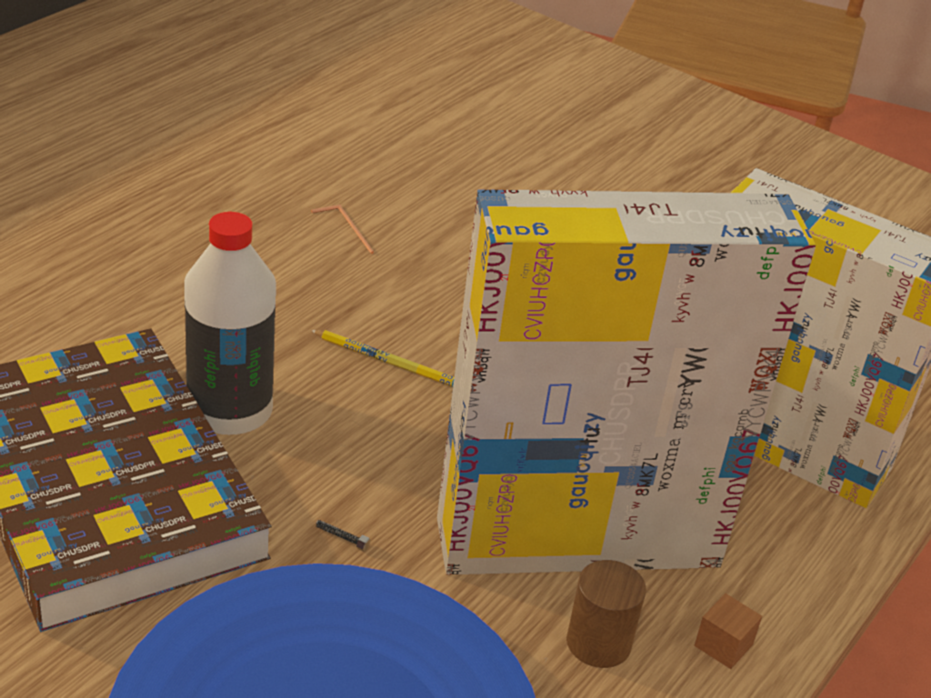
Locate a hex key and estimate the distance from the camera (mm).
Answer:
(348, 220), 1370 mm

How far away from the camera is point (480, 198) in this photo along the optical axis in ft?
2.97

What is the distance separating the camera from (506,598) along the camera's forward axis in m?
1.03

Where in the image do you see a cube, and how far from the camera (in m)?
[727, 631], 0.992 m

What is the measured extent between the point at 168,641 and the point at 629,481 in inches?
12.48

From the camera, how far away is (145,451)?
41.96 inches

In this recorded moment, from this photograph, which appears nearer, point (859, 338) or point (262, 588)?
point (262, 588)

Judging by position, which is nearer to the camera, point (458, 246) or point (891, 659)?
point (458, 246)

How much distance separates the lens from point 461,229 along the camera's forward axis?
1.38m

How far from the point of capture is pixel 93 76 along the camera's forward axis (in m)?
1.53

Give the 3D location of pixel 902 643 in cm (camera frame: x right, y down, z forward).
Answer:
(66.7, 44.9, 231.0)

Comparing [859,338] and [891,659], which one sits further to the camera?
[891,659]

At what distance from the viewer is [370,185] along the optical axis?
56.06 inches

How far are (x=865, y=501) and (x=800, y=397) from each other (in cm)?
9.5

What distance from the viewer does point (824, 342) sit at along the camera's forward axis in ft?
3.57

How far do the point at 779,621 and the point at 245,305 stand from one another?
0.43 metres

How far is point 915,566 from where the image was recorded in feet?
8.02

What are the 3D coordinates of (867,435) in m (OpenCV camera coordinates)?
(0.294, 0.064, 1.107)

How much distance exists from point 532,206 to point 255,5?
88.5cm
